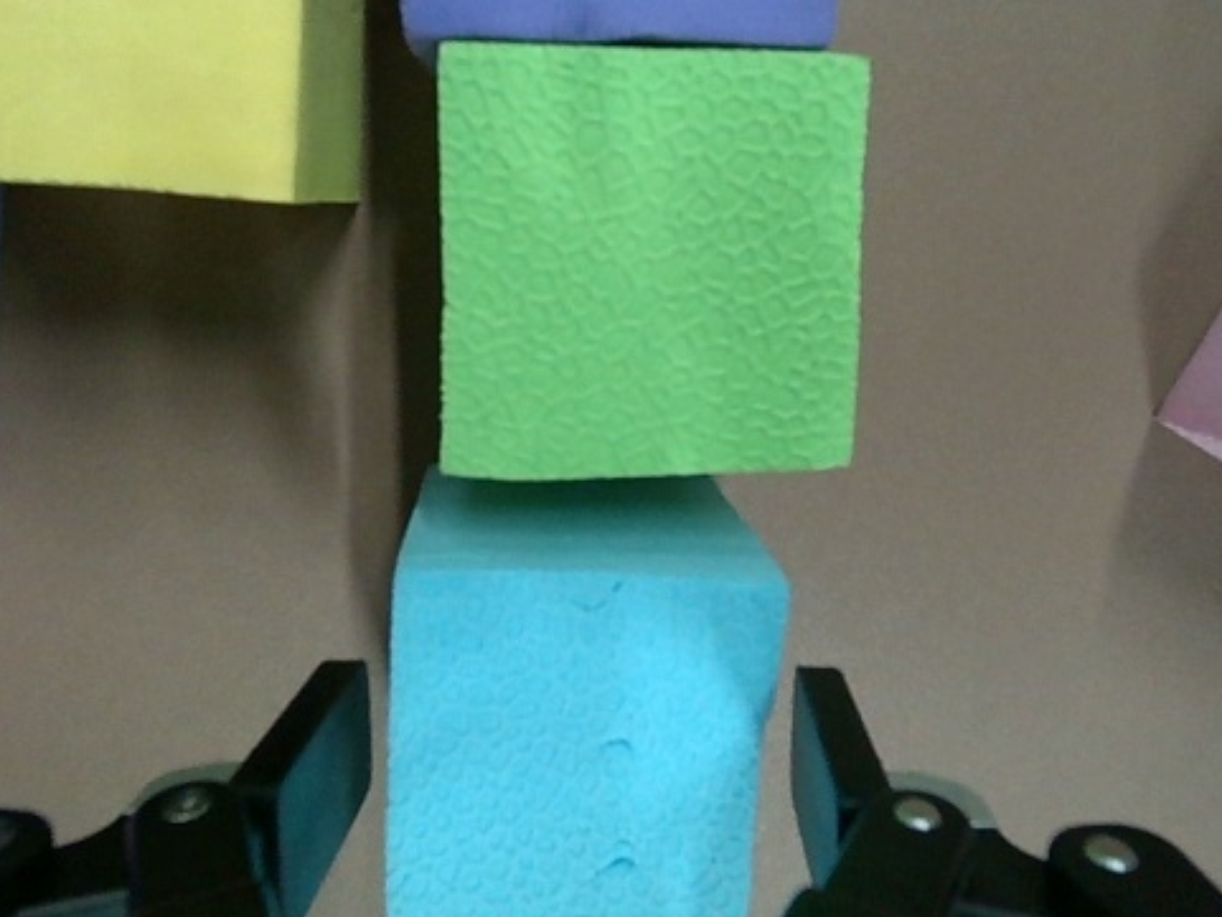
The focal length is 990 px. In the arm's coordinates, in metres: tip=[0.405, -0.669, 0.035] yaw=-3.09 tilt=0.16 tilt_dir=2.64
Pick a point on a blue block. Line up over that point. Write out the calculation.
Blue block: at (583, 704)
Where the gripper would land: (581, 738)
Error right in the picture ≈ -0.002 m
Error up in the picture ≈ 0.021 m
Picture right, in the arm's axes = (cos(yaw), sin(yaw)) = (cos(-3.09), sin(-3.09)) = (-0.999, -0.052)
Picture up, in the arm's axes = (-sin(yaw), cos(yaw)) = (0.052, -0.999)
Move = error right × picture right + error up × picture up = -0.002 × (-0.999, -0.052) + 0.021 × (0.052, -0.999) = (0.003, -0.021) m
Goal = tip + move = (0.405, -0.669) + (0.003, -0.021) = (0.408, -0.690) m
Length of the move = √(0.003² + (-0.021)²) = 0.021 m
Already lined up (within 0.02 m)? 0.021 ≥ 0.02, so no
